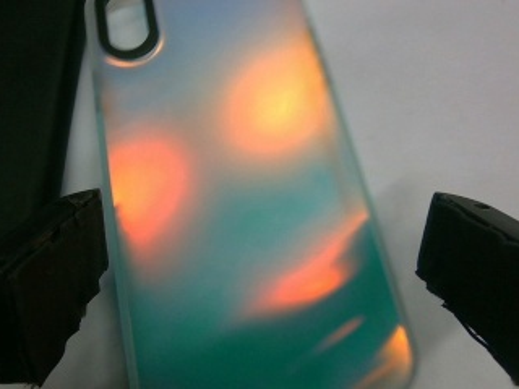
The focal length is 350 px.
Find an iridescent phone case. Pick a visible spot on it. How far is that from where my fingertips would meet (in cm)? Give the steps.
Where the fingertips would meet: at (260, 218), depth ≈ 11.4 cm
Iridescent phone case: at (260, 308), depth ≈ 9.6 cm
Forward = object depth - fingertip depth = 9.6 - 11.4 = -1.8 cm
Right of the fingertips ≈ -0.1 cm
Down from the fingertips ≈ 2.4 cm
Total distance = √(forward² + right² + down²) = √((-1.8)² + (-0.1)² + 2.4²) = 3.0 cm
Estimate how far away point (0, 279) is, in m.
0.056
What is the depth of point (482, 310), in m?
0.071
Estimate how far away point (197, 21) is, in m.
0.130
